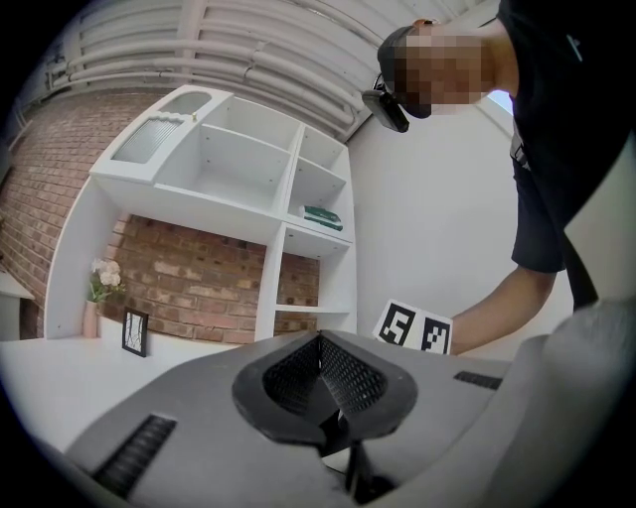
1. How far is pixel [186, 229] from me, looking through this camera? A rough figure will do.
55 cm.
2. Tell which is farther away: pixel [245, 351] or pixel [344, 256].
Pixel [344, 256].
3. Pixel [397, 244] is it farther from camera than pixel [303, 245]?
Yep.
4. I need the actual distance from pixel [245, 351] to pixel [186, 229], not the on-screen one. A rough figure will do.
76 cm.
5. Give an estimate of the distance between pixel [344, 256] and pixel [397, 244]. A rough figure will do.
40 cm.
